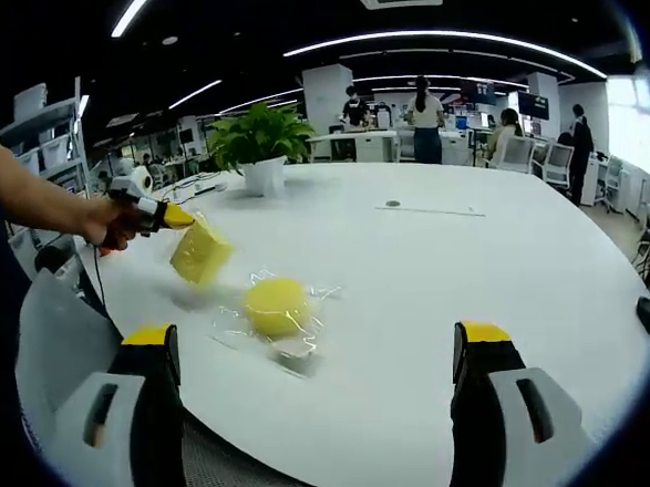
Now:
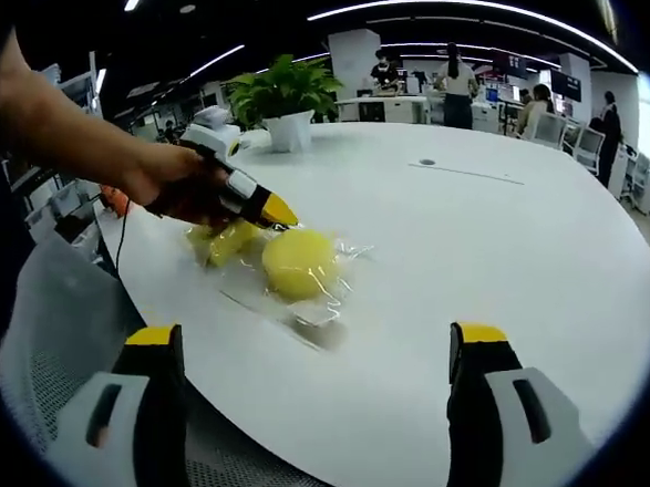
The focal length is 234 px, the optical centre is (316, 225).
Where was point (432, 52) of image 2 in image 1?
[402, 84]
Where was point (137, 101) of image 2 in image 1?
[116, 131]
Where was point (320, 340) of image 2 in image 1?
[302, 369]
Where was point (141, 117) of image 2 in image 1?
[118, 148]
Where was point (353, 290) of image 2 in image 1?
[325, 327]
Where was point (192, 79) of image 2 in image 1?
[170, 112]
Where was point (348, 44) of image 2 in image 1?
[321, 80]
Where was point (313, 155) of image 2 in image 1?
[286, 199]
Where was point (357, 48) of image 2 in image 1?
[329, 83]
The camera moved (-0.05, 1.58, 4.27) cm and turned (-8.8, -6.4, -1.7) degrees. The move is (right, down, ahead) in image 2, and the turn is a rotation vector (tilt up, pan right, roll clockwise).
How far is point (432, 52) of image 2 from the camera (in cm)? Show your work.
Match in image 1: (402, 84)
Lens distortion: too large to triangulate
Depth ≈ 419.9 cm
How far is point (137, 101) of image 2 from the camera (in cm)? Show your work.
Match in image 1: (116, 131)
Lens distortion: too large to triangulate
Depth ≈ 404.5 cm
